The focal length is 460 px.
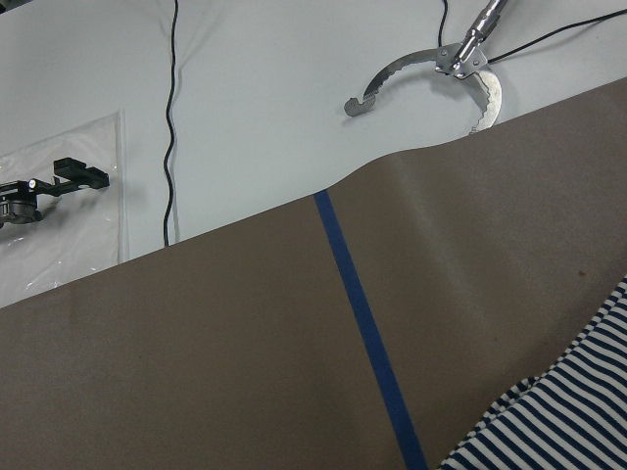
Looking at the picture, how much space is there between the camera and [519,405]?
8.05 inches

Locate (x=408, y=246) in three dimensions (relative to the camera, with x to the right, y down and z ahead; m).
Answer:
(0.059, 0.005, 0.284)

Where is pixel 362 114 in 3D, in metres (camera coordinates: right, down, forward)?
(0.052, -0.132, 0.487)

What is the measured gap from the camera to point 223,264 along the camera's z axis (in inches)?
12.23

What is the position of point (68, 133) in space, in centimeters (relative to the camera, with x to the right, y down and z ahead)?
(-31.7, -13.4, 58.6)

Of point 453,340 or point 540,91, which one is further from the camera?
point 540,91

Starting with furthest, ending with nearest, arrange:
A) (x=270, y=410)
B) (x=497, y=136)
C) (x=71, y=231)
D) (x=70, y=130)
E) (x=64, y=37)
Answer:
1. (x=64, y=37)
2. (x=70, y=130)
3. (x=71, y=231)
4. (x=497, y=136)
5. (x=270, y=410)

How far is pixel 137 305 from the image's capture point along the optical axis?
31.2 cm

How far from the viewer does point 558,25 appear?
0.484 meters

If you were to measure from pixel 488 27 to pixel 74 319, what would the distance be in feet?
1.521

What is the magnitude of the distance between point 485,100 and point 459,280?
10.29 inches

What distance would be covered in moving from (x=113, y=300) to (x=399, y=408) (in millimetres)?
207

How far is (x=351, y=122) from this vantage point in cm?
48.5

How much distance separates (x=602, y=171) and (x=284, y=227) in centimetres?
20.3

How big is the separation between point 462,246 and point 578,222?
0.220ft

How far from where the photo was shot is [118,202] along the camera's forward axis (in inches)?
19.98

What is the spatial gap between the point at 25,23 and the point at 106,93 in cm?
29.9

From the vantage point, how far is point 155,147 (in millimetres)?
538

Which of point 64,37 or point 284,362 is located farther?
point 64,37

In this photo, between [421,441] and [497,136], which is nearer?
[421,441]

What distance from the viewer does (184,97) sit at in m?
0.569

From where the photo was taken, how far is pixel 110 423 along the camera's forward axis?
27.7 cm

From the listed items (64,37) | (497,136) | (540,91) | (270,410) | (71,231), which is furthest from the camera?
(64,37)
